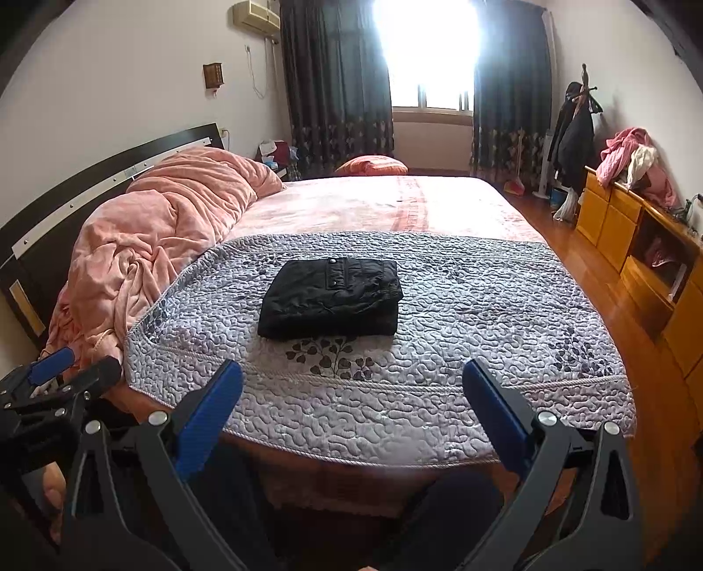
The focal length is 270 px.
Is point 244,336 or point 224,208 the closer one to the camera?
point 244,336

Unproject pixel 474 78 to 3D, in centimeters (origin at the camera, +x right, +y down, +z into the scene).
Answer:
(140.1, -240.0, 216.9)

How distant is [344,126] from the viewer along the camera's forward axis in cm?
281.8

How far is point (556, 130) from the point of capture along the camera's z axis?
1692mm

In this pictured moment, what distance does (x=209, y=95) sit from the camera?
5.069 ft

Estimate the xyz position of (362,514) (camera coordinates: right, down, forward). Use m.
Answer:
(0.021, 0.491, 0.436)

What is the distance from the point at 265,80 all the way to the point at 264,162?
1.210 metres

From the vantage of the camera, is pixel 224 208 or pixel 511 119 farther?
pixel 511 119

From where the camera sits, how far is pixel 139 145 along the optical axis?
1.030 m

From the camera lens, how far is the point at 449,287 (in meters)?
0.684

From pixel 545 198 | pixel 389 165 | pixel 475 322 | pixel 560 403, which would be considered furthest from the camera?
pixel 545 198

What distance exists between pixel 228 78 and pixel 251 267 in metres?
2.160

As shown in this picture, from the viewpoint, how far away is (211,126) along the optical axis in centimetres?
164.8

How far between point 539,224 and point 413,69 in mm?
2259

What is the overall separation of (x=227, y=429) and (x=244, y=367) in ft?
0.492

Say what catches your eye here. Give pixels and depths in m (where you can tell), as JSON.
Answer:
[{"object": "wood floor", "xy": [571, 251], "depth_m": 1.637}, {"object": "yellow cabinet", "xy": [615, 229]}]

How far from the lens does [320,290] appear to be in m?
0.598

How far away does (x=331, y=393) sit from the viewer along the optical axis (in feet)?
1.588
